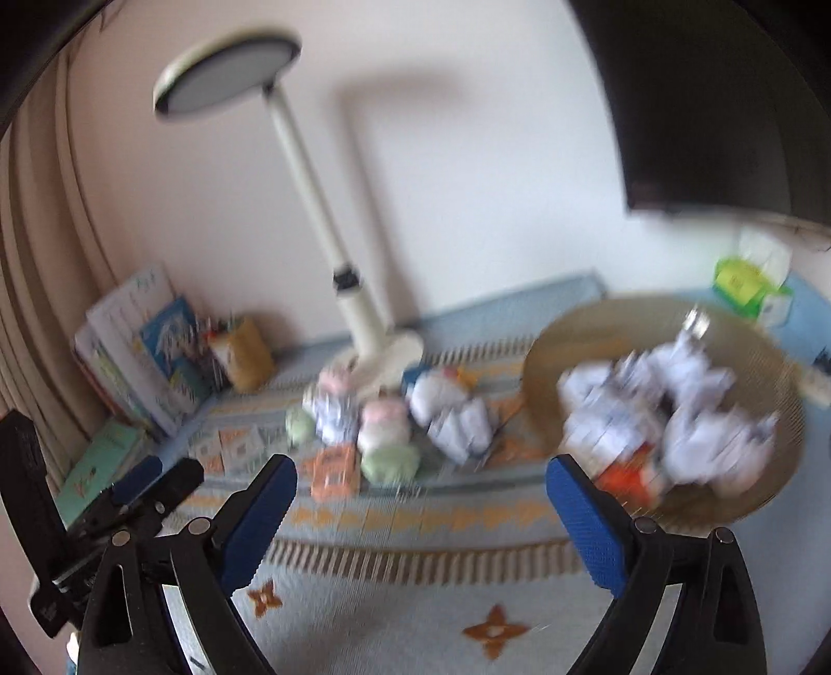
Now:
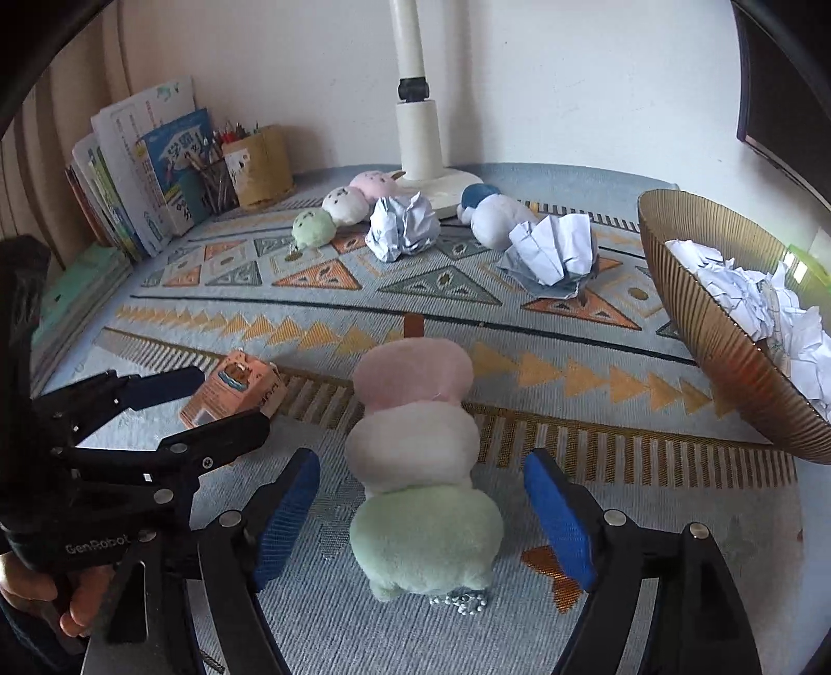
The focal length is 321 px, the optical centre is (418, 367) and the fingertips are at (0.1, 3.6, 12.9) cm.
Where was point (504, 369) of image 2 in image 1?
[442, 522]
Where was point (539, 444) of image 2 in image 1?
[467, 566]
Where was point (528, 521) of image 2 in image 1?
[463, 613]
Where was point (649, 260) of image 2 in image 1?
[536, 412]
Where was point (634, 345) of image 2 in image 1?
[541, 474]
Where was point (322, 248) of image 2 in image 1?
[311, 442]
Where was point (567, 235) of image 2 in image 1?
[468, 422]
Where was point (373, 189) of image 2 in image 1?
[336, 387]
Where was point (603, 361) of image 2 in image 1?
[514, 497]
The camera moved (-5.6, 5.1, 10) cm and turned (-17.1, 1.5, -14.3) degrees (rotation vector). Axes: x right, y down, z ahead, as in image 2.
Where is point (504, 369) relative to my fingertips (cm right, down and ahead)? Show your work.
Match in image 1: (442, 522)
Lens distortion: small
Without the rotation = (442, 522) rotated by (17.1, -1.5, 14.3) degrees = (408, 417)
Shift in x = 408 - 504 = -96 px
Pixels from centre = 408 - 418 = -10 px
Depth = (focal length * move right - pixels from centre * move ahead) / shift = (321 * (-5.6) - (-10) * 10) / (-96) = (-1797.6 - (-100)) / (-96) = -1697.6 / (-96) = 17.7 cm
Right of the camera = (x - centre x) * depth / focal length = (504 - 418) * 17.7 / 321 = 4.7 cm
Down from the camera = (y - centre y) * depth / focal length = (369 - 367) * 17.7 / 321 = 0.1 cm
From the fingertips = (right, down, depth) - fingertips = (4.7, 0.1, 17.7) - (0.1, 3.6, 12.9) = (4.6, -3.5, 4.8) cm
Would the fingertips close on that exact spot? no
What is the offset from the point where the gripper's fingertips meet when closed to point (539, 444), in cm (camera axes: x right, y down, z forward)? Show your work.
Match in image 1: (467, 566)
Lens distortion: too large to triangulate
Depth ≈ 13.9 cm
Right of the camera ≈ 5.6 cm
Down from the camera ≈ 3.6 cm
From the fingertips = (right, down, depth) - fingertips = (5.6, 3.6, 13.9) - (0.1, 3.6, 12.9) = (5.5, 0.0, 1.0) cm
Would the fingertips close on that exact spot? no
